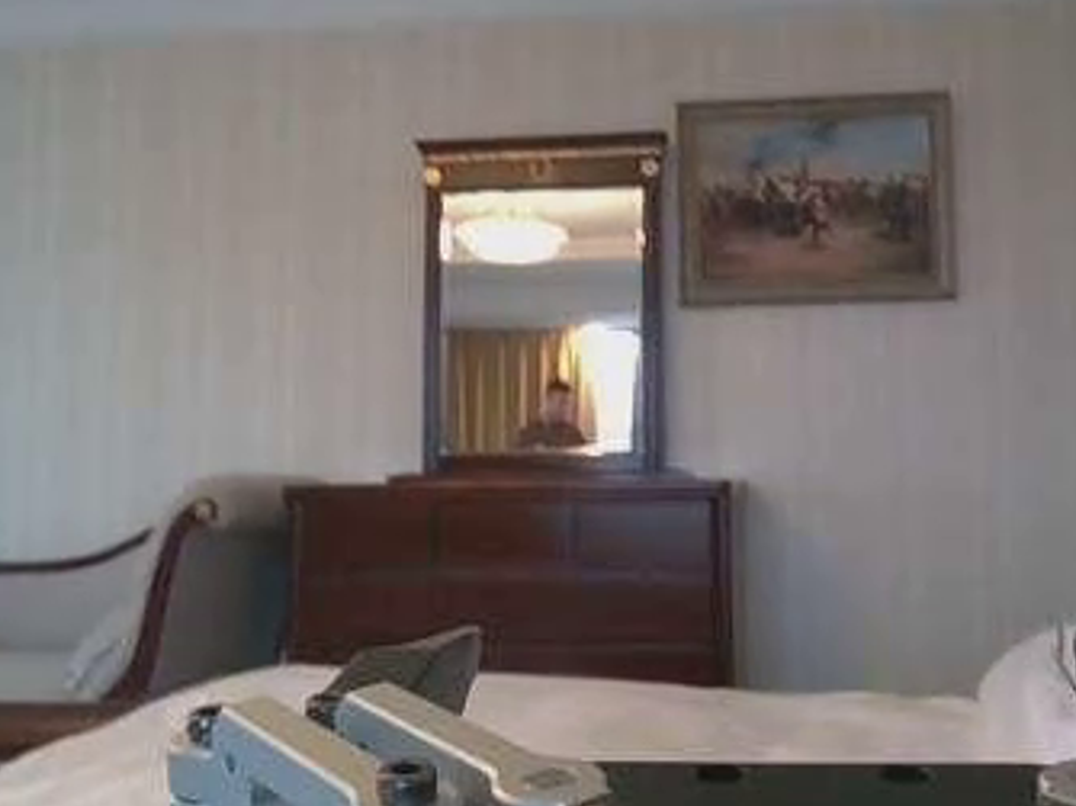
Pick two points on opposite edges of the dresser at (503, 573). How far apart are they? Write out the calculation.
Physical size ~ 109.7 cm
Edge pixels: (295, 568), (731, 580)
Size in pixels = sqrt((731 - 295)**2 + (580 - 568)**2) = 436 px
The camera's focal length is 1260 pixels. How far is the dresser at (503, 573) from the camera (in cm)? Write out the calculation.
Depth = focal length * physical size / size in pixels = 1260 * 109.7 / 436 = 317.0 cm
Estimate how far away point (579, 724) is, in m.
1.35
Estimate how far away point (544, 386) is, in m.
3.55
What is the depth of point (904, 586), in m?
3.44
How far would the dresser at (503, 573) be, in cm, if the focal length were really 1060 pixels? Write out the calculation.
Depth = focal length * physical size / size in pixels = 1060 * 109.7 / 436 = 266.7 cm
